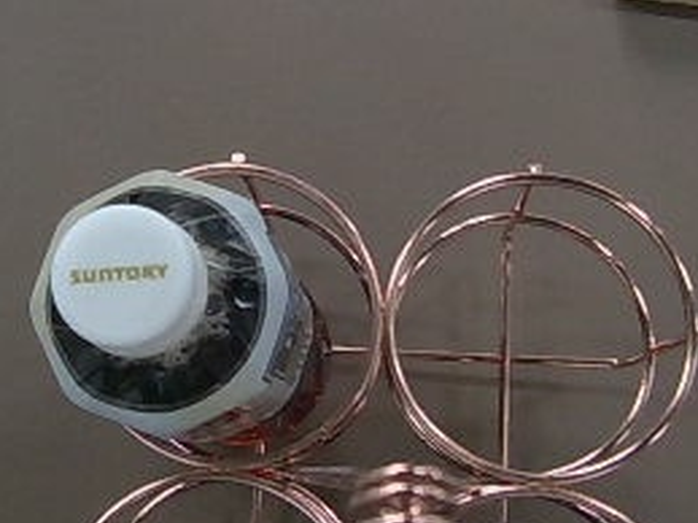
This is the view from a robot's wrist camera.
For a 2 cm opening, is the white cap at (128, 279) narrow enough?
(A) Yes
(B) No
B
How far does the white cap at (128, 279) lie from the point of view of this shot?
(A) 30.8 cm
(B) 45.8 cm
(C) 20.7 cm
A
